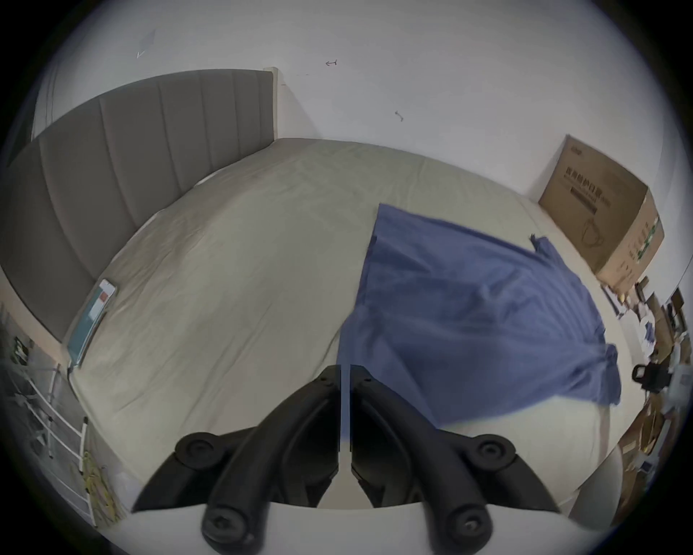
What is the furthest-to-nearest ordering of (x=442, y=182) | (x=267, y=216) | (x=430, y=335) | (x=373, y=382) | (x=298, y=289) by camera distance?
(x=442, y=182)
(x=267, y=216)
(x=298, y=289)
(x=430, y=335)
(x=373, y=382)

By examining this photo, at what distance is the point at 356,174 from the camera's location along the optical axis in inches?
20.16

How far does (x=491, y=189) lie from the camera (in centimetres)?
66.4

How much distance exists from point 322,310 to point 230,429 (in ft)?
0.511

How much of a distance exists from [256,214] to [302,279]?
0.611ft

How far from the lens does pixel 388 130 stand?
77.7 centimetres

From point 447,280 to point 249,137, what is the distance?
83.2cm

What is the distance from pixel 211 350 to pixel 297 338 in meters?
0.095

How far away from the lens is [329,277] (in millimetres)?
261

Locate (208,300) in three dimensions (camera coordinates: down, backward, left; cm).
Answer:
(2.8, -21.6, 17.1)

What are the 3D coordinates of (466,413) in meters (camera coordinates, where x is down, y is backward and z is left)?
(0.137, -0.156, -0.121)

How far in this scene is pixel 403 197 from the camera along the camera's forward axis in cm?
44.6

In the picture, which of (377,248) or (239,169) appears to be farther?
(239,169)

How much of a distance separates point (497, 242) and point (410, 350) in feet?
1.079

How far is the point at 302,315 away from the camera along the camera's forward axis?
219 millimetres

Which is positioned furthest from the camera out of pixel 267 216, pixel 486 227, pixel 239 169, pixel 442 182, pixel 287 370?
pixel 442 182

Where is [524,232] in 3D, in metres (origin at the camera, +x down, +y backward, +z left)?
(-0.137, -0.448, -0.524)

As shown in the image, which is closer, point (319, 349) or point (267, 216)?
point (319, 349)

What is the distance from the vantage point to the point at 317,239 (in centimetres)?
31.1

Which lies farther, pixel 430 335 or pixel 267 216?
pixel 267 216

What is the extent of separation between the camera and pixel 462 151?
761 millimetres

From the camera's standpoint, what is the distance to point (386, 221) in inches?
14.15

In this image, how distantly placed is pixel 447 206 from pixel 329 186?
11.50 inches
